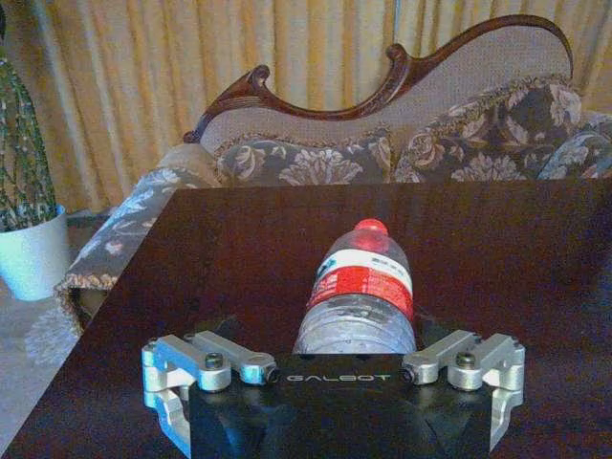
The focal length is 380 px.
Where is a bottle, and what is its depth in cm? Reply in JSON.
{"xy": [360, 313], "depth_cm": 19.9}
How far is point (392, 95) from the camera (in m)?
1.620
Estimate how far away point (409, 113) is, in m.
1.606
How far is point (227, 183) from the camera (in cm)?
138.8
